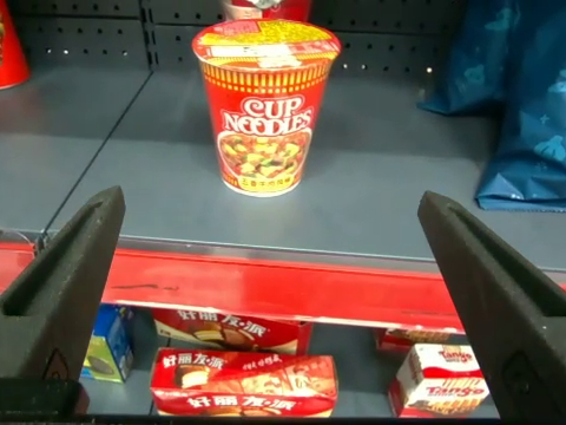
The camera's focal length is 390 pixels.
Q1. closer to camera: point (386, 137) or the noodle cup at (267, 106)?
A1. Pretty sure it's the noodle cup at (267, 106).

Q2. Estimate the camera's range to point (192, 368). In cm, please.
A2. The camera is 49.9 cm from point (192, 368).

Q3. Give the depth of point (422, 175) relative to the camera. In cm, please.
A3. Estimated at 33.7 cm.

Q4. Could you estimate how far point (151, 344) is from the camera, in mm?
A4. I'd estimate 621 mm.

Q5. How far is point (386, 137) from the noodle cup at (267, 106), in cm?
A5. Around 17.7 cm.

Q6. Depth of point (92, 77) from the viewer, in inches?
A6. 17.4 in.

